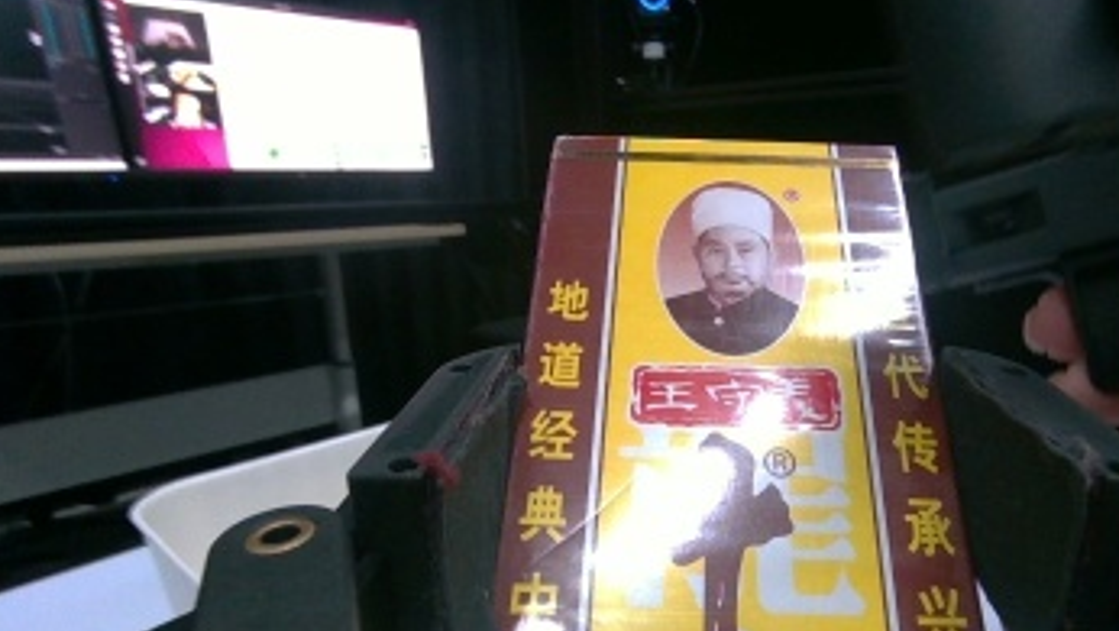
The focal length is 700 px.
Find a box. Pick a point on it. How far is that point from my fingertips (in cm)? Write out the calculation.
Where the fingertips would meet: pixel (723, 422), depth ≈ 11.4 cm
Box: pixel (742, 613), depth ≈ 7.4 cm
Ahead = object depth - fingertip depth = 7.4 - 11.4 = -4.0 cm
Right of the fingertips ≈ -0.1 cm
Down from the fingertips ≈ 1.8 cm
Straight-line distance = sqrt(ahead^2 + right^2 + down^2) = sqrt((-4.0)^2 + (-0.1)^2 + 1.8^2) = 4.4 cm
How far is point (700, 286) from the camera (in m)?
0.096
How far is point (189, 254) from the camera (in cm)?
104.8
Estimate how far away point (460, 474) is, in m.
0.069
